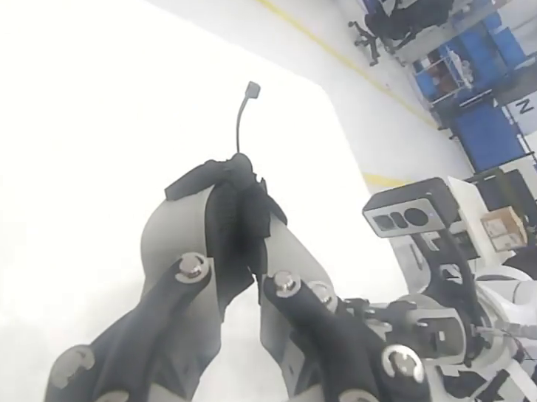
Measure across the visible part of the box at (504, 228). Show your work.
Physical size ≈ 26.3 cm
Endpoints: (498, 209), (511, 249)
Size in pixels = √((511 - 498)² + (249 - 209)²) = 42 px
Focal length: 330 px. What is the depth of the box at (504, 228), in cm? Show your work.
Distance from the camera = focal length × physical size / size in pixels = 330 × 26.3 / 42 = 206.6 cm
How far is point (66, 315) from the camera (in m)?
0.272
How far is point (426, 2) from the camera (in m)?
3.686
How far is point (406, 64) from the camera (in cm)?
549.4
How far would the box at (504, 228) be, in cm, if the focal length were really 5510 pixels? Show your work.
Distance from the camera = focal length × physical size / size in pixels = 5510 × 26.3 / 42 = 3450.3 cm
